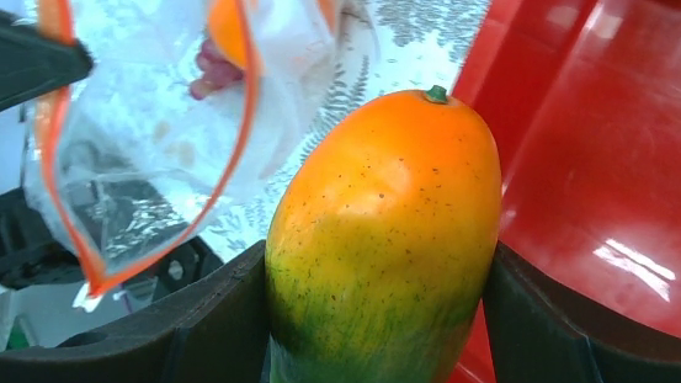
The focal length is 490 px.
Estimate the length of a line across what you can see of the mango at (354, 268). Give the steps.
Physical span ≈ 5.7 cm
Endpoints: (266, 243), (478, 304)
Span in the image = √((478 - 266)² + (304 - 243)²) = 221 px
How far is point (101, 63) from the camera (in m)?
0.541
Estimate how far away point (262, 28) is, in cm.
27.1
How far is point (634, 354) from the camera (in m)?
0.063
